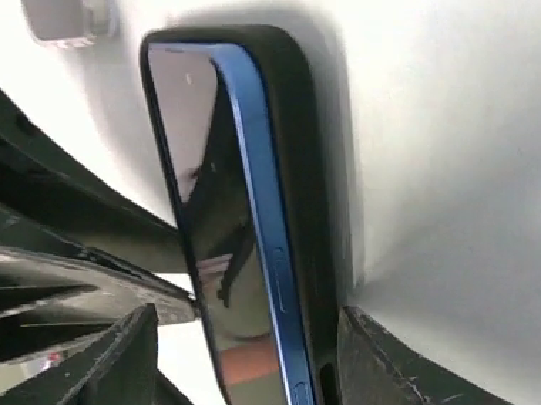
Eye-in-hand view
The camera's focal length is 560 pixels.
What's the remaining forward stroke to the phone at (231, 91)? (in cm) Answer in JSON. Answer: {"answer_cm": 2.5}
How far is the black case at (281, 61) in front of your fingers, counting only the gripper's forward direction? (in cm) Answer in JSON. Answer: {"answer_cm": 3.1}
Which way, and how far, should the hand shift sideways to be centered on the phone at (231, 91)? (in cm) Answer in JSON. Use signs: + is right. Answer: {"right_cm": -0.3}
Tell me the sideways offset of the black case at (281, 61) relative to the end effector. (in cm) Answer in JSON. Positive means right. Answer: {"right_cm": 0.8}
